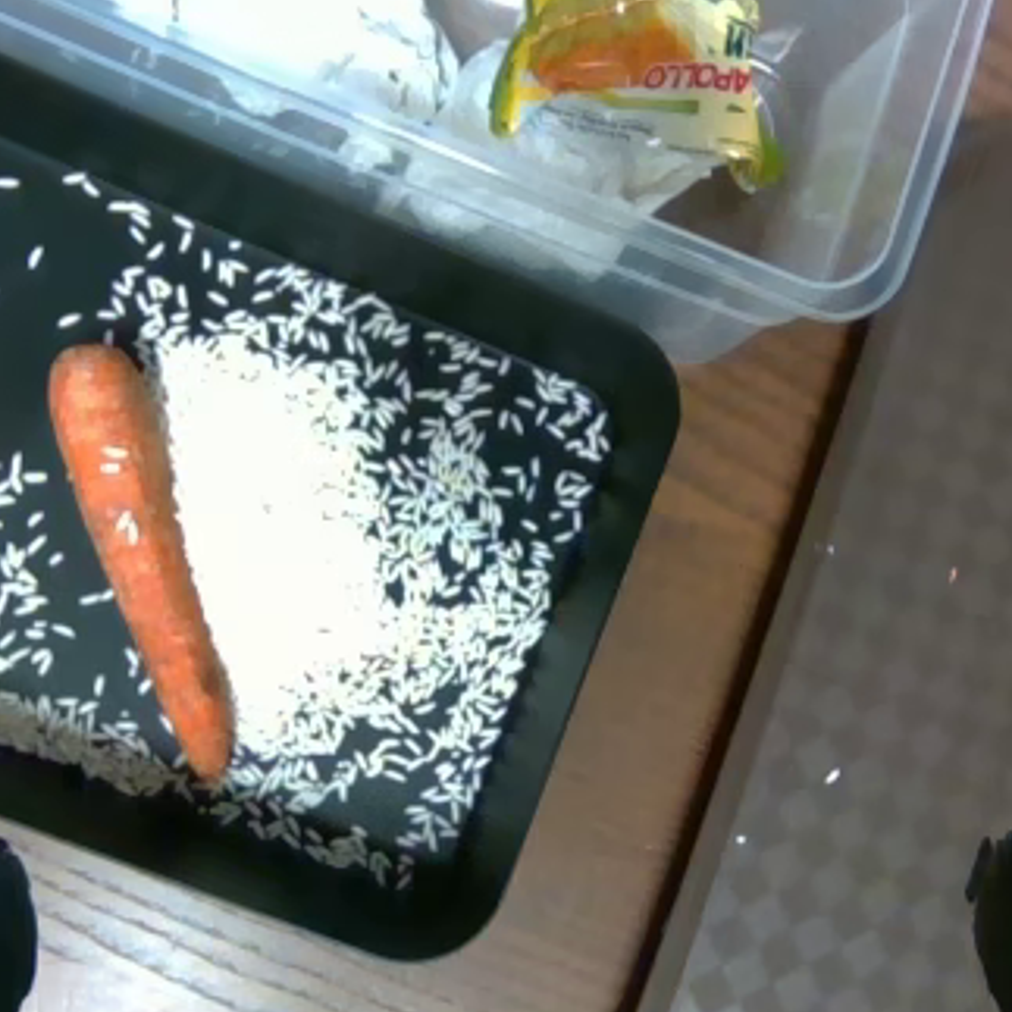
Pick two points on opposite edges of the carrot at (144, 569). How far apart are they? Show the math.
Physical span ≈ 12.3 cm
Edges: (89, 347), (194, 769)
Apparent span = √((194 - 89)² + (769 - 347)²) = 435 px
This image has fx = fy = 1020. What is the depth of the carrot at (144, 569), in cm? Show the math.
Depth = focal length × physical span / apparent span = 1020 × 12.3 / 435 = 28.8 cm
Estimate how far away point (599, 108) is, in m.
0.306
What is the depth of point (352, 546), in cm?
31.4
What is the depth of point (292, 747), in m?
0.306
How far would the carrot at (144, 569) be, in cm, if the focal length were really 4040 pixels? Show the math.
Depth = focal length × physical span / apparent span = 4040 × 12.3 / 435 = 114.2 cm
